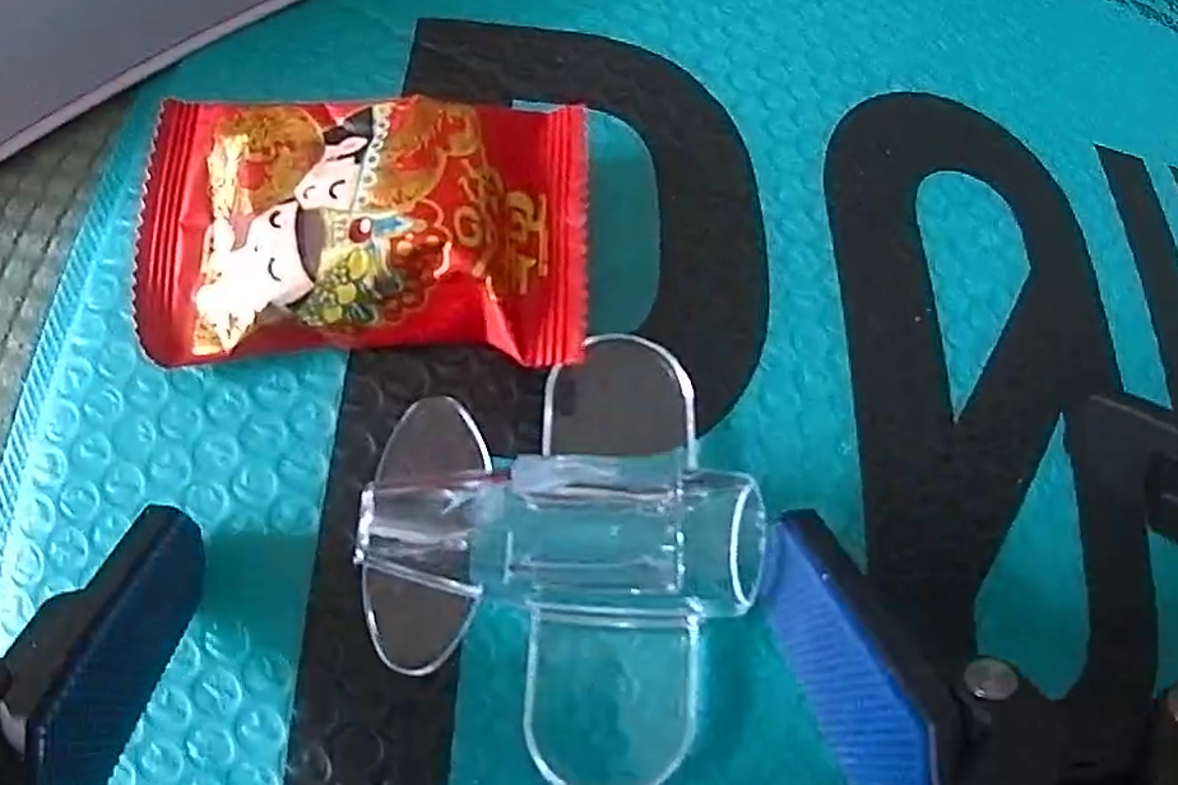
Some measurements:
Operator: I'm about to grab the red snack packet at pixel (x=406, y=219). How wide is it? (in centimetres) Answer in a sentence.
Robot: To fit around the red snack packet at pixel (x=406, y=219), the fingers should spread 4.4 cm.
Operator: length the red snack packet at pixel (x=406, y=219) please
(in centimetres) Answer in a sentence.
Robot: A ruler laid along the red snack packet at pixel (x=406, y=219) would read about 8.0 cm.
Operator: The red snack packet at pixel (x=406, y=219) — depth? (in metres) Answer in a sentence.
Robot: Relative to the camera, the red snack packet at pixel (x=406, y=219) sits at a depth of 0.125 m.
